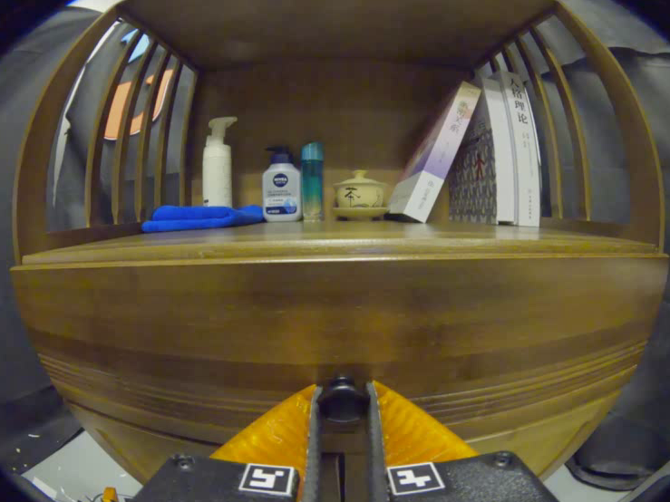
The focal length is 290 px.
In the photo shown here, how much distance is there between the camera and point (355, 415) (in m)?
0.116

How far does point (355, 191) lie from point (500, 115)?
241 millimetres

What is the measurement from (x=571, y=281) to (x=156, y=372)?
25.8 centimetres

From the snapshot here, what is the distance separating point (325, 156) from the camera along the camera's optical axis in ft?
1.551

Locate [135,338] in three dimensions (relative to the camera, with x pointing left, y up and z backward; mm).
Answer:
(120, -56, -136)

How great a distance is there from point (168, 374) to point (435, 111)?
52.3 cm

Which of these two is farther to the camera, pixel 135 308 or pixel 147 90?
pixel 147 90

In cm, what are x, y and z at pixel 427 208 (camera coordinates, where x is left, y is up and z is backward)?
(-10.8, 5.8, -32.9)

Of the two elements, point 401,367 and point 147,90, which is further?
point 147,90

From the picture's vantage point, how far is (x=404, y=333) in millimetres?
134

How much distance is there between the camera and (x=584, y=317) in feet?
0.427

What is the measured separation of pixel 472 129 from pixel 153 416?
0.509 m

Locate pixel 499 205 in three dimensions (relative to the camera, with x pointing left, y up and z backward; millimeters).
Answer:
(-202, 69, -318)

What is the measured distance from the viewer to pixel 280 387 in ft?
0.450

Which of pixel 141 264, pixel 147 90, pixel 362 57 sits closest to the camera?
pixel 141 264

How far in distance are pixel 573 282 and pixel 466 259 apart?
3.12 inches

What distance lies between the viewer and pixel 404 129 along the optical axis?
0.460m

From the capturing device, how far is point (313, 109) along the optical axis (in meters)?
0.457

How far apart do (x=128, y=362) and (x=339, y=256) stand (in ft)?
0.511

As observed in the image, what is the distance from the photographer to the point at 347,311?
13.3 cm

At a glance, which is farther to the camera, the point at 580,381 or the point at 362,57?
the point at 362,57

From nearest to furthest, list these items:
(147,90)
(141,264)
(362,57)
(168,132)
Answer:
(141,264) → (147,90) → (168,132) → (362,57)

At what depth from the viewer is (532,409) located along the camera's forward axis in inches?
5.35
